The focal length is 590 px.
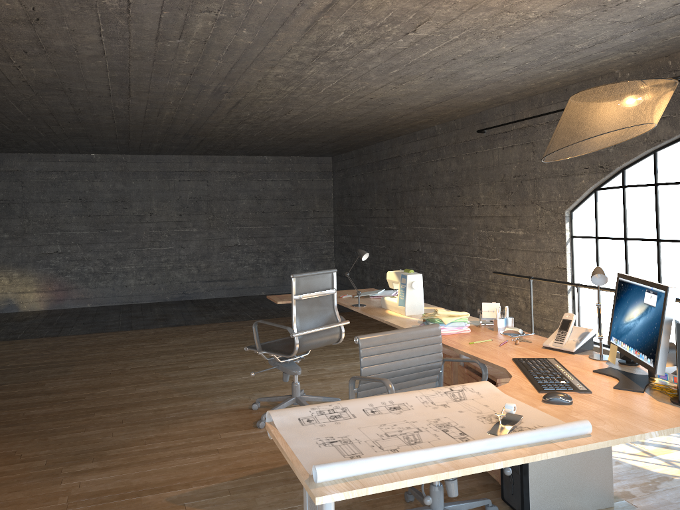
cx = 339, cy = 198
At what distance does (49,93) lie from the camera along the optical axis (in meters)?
5.15

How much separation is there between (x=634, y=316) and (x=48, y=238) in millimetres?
9586

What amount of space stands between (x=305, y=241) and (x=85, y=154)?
4.18 metres

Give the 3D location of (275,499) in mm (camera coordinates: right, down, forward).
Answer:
(-320, 1491, 2896)

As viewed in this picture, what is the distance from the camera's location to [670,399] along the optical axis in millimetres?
2003

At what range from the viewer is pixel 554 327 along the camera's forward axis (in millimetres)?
5516

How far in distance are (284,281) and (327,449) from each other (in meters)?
9.51

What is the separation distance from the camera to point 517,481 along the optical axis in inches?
105

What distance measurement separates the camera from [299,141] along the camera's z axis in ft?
29.4

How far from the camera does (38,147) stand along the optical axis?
8952 mm

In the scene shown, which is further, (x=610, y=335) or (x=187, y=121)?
(x=187, y=121)

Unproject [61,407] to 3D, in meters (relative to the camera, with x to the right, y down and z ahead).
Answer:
(-2.09, 1.57, 4.40)

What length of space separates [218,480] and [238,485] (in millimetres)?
131

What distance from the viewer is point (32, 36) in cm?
353

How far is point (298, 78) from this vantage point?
15.7 feet

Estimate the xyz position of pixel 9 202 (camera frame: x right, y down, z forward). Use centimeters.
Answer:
(-540, 7, 958)

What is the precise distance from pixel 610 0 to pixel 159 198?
8.66m

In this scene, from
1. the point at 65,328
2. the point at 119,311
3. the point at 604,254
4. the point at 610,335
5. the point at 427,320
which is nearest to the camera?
the point at 610,335

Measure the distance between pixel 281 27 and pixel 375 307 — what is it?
6.57ft

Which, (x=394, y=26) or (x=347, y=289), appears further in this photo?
(x=347, y=289)

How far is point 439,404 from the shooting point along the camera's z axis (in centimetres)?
203

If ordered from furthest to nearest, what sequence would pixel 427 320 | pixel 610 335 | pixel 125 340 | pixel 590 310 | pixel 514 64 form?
pixel 590 310 > pixel 125 340 > pixel 514 64 > pixel 427 320 > pixel 610 335

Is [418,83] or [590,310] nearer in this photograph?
[418,83]
